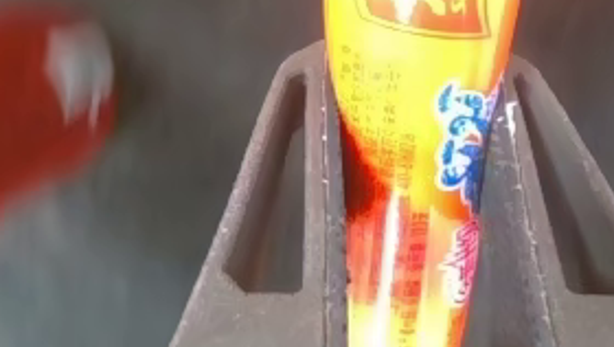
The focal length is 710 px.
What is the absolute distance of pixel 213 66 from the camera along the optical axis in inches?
8.80

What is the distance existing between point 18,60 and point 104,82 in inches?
1.72

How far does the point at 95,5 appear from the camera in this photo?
0.221m

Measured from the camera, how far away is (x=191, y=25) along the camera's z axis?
8.67 inches

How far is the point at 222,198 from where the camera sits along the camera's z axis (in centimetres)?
23.6

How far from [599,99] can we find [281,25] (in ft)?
0.332

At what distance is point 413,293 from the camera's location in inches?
4.54

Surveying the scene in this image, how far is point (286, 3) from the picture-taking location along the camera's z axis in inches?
8.51

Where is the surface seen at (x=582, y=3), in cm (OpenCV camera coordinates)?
(8.3, -5.1, 20.7)

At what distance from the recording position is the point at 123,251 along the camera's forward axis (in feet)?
0.803

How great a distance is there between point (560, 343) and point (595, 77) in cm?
15.5

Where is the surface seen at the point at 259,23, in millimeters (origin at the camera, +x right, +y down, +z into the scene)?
(-14, -47, 218)

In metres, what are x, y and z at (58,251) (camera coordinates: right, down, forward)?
(-0.083, 0.025, 0.247)

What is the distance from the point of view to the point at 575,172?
96 millimetres

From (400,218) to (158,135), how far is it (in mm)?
140

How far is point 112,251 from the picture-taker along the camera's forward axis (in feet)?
0.805

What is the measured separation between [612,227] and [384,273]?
37mm
